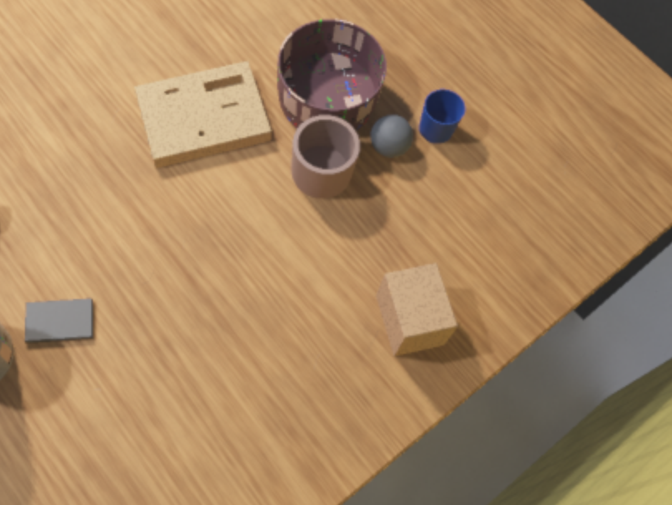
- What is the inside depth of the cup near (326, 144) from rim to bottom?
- 5.2 cm
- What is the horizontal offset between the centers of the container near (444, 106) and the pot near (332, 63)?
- 11.9 cm
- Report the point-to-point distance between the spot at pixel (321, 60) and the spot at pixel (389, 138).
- 13.2 cm
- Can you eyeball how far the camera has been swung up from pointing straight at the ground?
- 23 degrees
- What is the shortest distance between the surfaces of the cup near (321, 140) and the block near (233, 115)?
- 3.1 cm
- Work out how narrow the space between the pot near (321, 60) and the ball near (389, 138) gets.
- 1.2 cm
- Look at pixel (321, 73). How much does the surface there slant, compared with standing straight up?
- 90 degrees
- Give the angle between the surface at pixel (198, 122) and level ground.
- 1 degree
